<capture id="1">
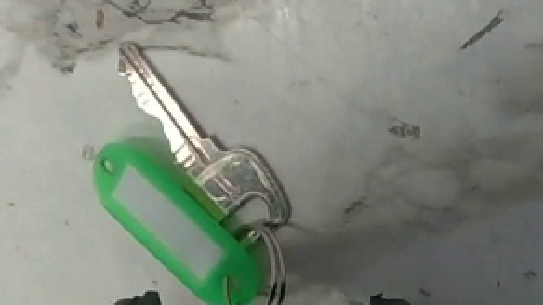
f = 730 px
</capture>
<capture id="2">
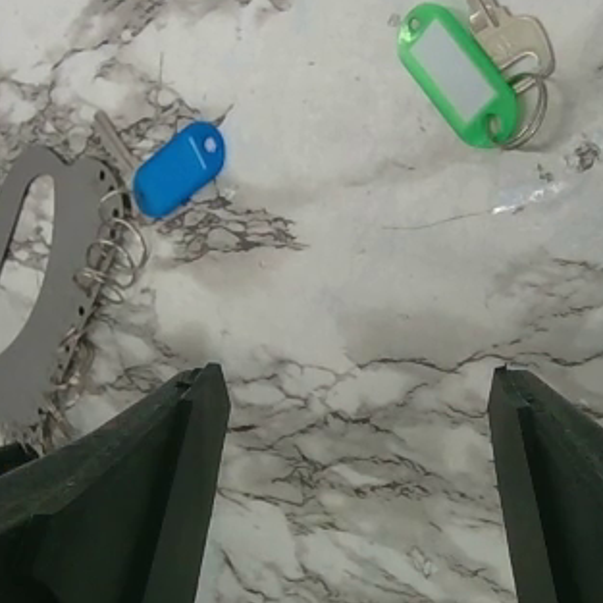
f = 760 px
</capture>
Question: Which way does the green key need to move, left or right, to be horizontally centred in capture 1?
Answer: right

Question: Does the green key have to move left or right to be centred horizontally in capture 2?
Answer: left

